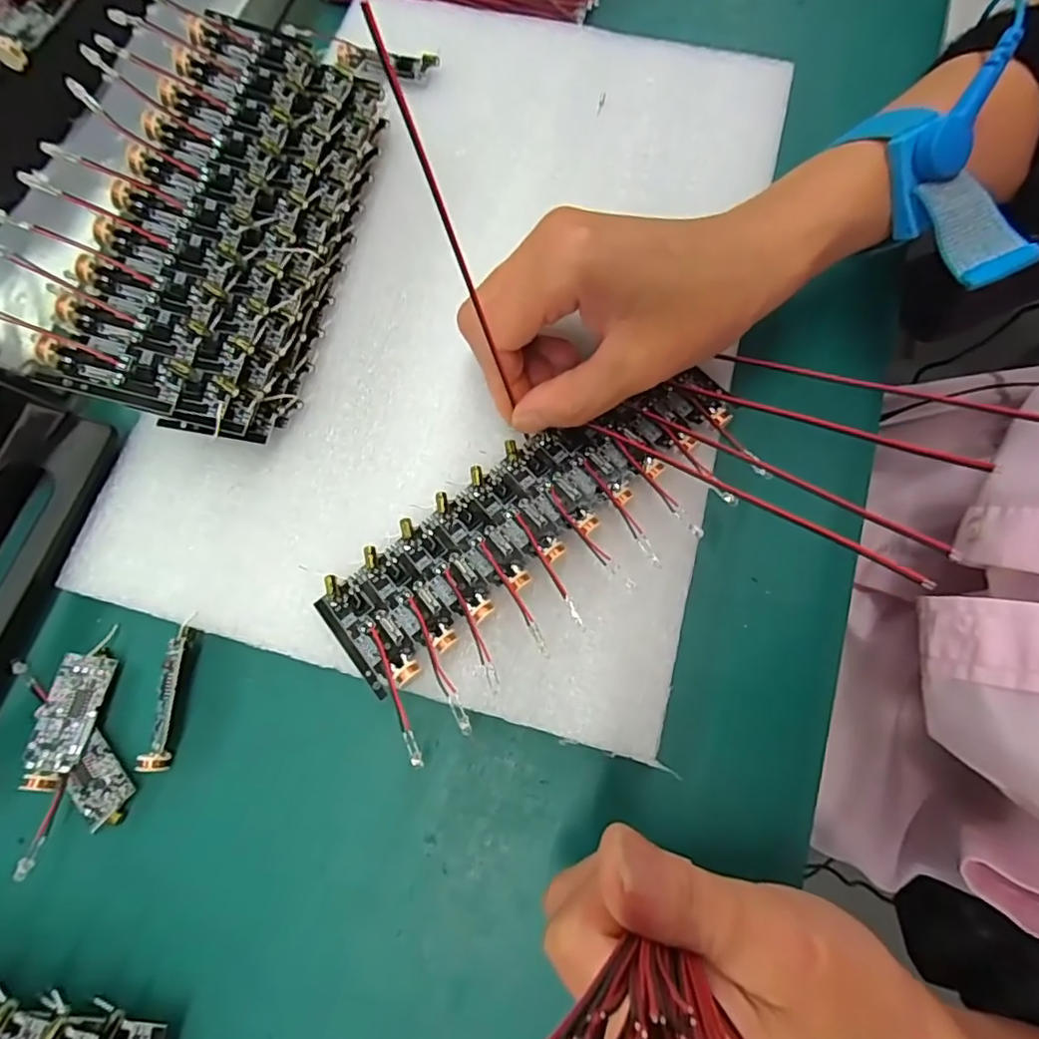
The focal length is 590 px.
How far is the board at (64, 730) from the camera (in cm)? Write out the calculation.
Endpoints: (92, 652), (37, 791)
Physical size ≈ 5.0 cm
Size in pixels = √((92 − 37)² + (791 − 652)²) = 149 px
Distance from the camera = focal length × physical size ÷ size in pixels = 590 × 5.0 ÷ 149 = 19.8 cm
